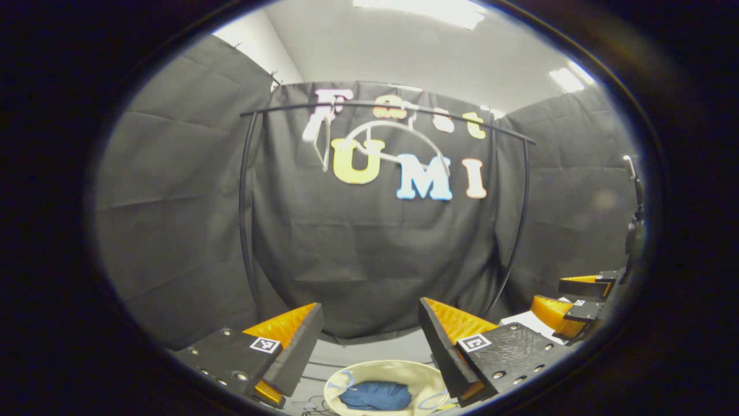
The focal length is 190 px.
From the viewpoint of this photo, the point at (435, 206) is 0.99 m away.
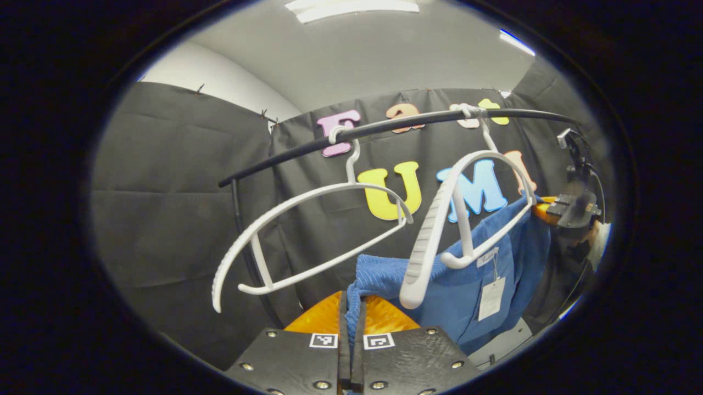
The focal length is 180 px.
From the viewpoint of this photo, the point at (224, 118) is 0.74 m away.
